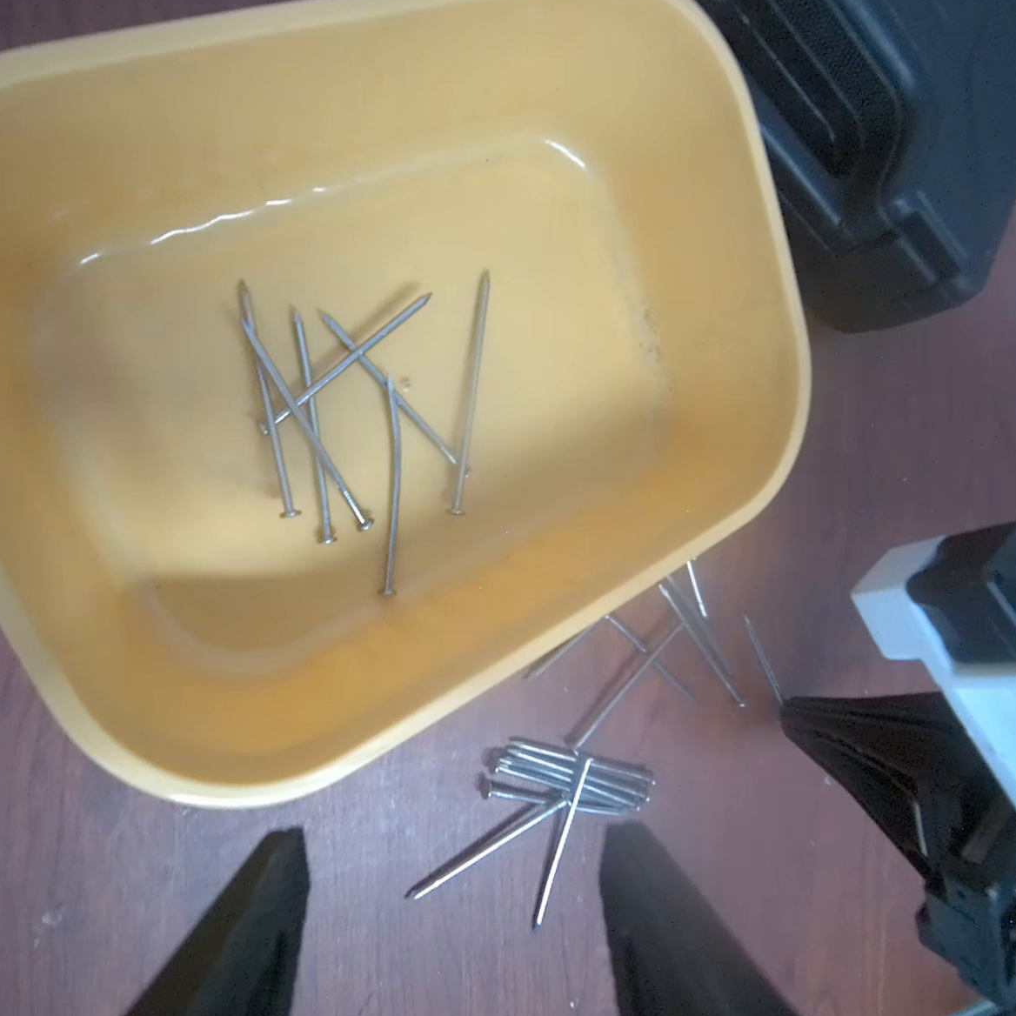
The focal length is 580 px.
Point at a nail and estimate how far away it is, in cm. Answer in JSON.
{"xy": [486, 271], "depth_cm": 22.3}
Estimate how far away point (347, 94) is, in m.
0.168
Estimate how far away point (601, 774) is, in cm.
25.7
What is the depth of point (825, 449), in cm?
30.0
